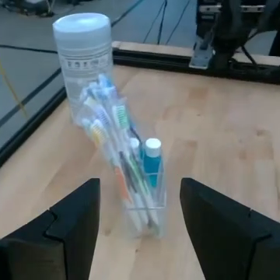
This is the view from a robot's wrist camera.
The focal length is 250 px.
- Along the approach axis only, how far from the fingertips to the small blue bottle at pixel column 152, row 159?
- Roughly 25.2 centimetres
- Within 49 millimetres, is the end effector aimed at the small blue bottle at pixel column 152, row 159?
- Nope
